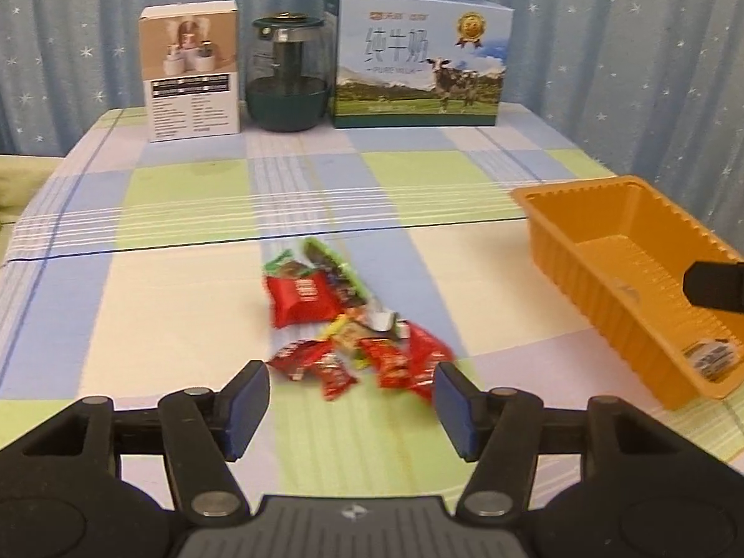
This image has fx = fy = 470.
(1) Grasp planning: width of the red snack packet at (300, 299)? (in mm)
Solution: 35 mm
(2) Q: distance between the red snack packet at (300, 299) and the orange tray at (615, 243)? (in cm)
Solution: 37.5 cm
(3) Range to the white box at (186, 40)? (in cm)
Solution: 54.9 cm
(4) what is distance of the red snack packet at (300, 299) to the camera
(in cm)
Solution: 34.6 cm
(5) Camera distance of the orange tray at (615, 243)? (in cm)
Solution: 48.3 cm
